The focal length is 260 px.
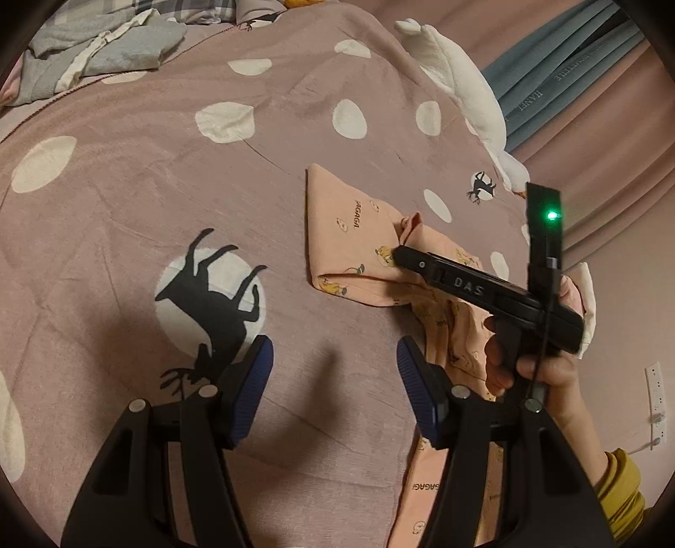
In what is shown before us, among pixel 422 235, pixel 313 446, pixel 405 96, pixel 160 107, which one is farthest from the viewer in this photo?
pixel 405 96

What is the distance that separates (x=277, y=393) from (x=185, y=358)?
0.054 m

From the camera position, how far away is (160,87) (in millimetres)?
167

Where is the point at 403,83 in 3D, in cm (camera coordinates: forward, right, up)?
(35.4, 11.5, 34.0)

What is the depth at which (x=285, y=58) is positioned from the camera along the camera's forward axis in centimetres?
28.6

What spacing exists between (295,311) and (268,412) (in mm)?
67

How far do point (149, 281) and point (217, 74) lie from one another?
0.286 metres

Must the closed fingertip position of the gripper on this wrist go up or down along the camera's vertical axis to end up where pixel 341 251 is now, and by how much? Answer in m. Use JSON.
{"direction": "up", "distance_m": 0.054}

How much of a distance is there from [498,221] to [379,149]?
1.043ft

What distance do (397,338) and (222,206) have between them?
0.169 m

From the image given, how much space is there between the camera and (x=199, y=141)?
6.91 inches

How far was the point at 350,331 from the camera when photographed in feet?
0.596

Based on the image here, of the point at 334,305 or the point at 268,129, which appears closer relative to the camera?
the point at 334,305

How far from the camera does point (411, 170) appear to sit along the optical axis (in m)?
0.385

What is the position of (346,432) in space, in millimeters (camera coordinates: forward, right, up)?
(141, 5, -98)

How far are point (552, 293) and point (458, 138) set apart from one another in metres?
0.449

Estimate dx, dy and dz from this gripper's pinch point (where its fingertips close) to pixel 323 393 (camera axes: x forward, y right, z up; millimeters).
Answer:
(16, -9, -37)

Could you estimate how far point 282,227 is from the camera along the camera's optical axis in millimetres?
189

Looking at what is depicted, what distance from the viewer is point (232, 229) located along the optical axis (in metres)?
0.162

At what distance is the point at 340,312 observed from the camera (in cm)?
18.4

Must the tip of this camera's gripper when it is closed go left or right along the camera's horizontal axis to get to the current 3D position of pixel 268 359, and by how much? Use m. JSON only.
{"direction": "left", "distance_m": 0.032}

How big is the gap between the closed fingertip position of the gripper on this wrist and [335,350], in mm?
40

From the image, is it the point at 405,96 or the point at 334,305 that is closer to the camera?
the point at 334,305

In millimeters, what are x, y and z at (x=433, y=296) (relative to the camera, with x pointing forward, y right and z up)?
(238, 91, -19)

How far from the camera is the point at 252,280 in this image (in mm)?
155

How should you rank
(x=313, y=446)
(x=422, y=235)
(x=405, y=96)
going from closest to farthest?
(x=313, y=446)
(x=422, y=235)
(x=405, y=96)

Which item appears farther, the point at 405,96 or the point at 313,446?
the point at 405,96
